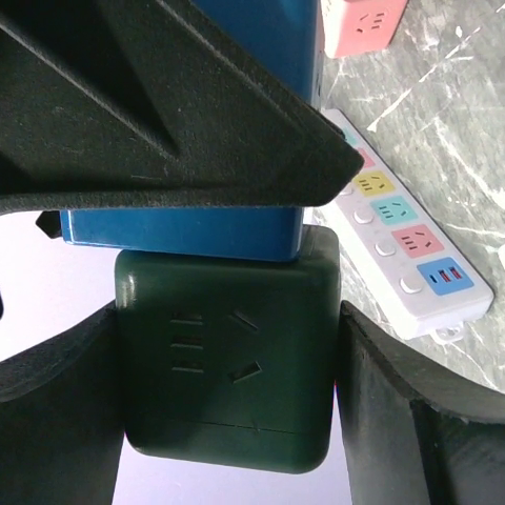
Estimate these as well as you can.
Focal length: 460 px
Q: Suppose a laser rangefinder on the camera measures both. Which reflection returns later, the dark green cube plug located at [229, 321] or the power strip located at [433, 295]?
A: The power strip.
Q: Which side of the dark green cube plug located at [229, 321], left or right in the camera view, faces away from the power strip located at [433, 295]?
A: Left.
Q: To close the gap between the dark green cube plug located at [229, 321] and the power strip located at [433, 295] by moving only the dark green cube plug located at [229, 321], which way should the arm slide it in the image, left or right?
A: Right.
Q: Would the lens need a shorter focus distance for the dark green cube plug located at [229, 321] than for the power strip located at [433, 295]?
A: Yes.
